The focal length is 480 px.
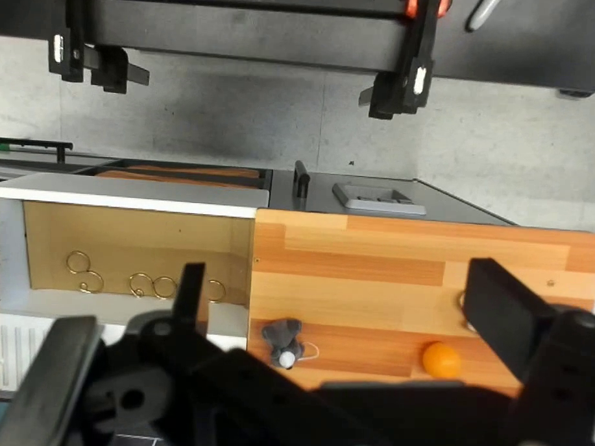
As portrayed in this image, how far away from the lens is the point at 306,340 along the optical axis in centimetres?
59.9

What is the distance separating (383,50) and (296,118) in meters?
0.741

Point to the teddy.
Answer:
(462, 301)

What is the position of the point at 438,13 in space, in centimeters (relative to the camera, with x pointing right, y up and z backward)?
(10.9, 16.4, -38.5)

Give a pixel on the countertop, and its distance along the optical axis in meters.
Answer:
(350, 284), 0.585 meters

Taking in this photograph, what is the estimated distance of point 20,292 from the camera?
2.115 feet

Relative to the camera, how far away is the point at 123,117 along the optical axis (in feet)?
3.664

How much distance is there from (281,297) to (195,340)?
0.482 m

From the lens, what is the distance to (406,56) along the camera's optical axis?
1.289ft

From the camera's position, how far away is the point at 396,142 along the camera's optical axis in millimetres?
1160

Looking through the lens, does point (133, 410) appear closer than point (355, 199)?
Yes

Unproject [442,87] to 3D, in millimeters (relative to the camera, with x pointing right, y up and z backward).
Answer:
(334, 316, -1142)

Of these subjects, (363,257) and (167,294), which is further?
(167,294)

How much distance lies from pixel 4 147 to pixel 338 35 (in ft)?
2.972

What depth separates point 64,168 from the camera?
841 mm

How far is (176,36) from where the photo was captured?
39.7 centimetres

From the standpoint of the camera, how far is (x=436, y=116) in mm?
1156

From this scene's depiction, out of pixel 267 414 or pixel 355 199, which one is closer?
pixel 267 414

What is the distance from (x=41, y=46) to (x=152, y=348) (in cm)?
120.9
